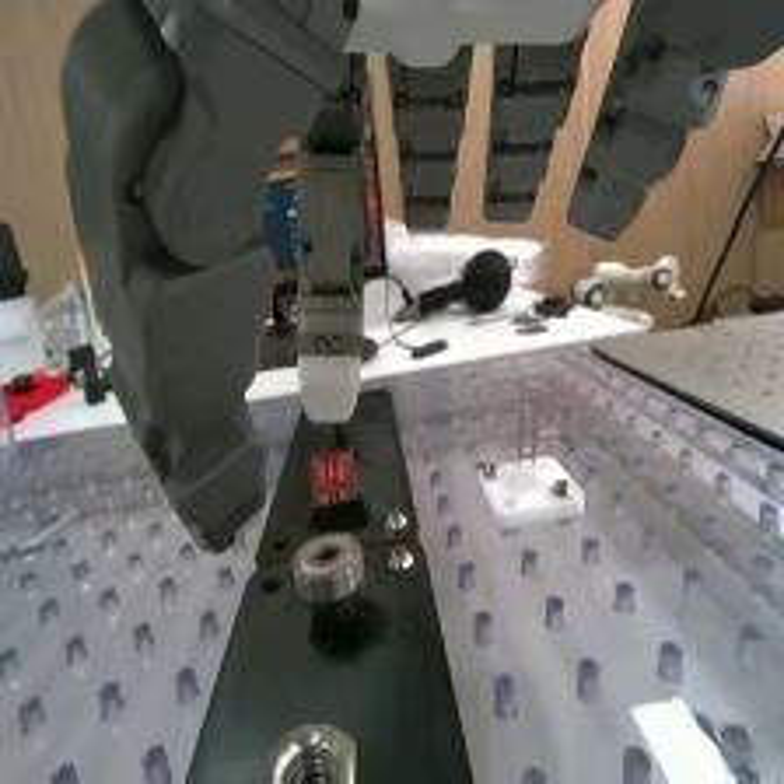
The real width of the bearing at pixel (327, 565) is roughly 2.2 centimetres.
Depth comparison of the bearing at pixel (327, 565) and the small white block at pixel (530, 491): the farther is the small white block.
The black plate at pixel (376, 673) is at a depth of 13.4 centimetres.
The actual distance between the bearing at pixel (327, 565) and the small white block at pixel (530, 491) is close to 10.0 centimetres.
